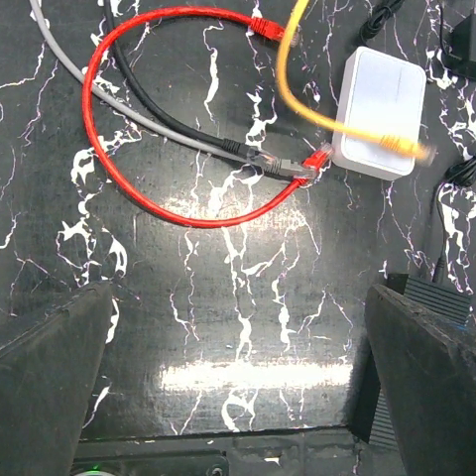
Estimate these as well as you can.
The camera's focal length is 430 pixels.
Centering the tool tip on the plug located at 414,149 calls for a sideways translation of 150 mm right.
Projected onto the approach axis, the distance from the fingertips to the plug located at 414,149 comes to 217 mm.
The forward offset of the white-grey box located at 378,111 from the gripper's fingertips along the gripper's axis is 238 mm.
The lateral shift required before the jaws line up with the white-grey box located at 378,111 is 118 mm right.
